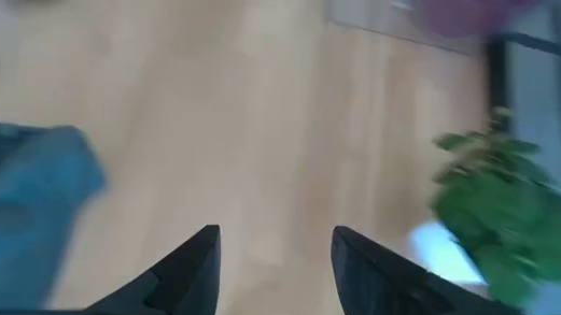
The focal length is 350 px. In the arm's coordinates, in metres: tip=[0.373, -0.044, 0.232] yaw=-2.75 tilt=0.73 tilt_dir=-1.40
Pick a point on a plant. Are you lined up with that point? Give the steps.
Plant: pixel (516, 225)
Where the gripper would land if it went straight down: (202, 298)
Offset right in the image ≈ 0.226 m
Offset up in the image ≈ 0.049 m
Image right, in the arm's axes = (cos(yaw), sin(yaw)) = (cos(-2.75), sin(-2.75)) = (-0.924, -0.382)
Image up, in the arm's axes = (-sin(yaw), cos(yaw)) = (0.382, -0.924)
Move = offset right × image right + offset up × image up = 0.226 × (-0.924, -0.382) + 0.049 × (0.382, -0.924) = (-0.190, -0.132) m
Goal = tip + move = (0.373, -0.044) + (-0.190, -0.132) = (0.183, -0.176) m
Distance to move = √((-0.190)² + (-0.132)²) = 0.231 m
Lined up (within 0.02 m)? 0.231 ≥ 0.02, so no
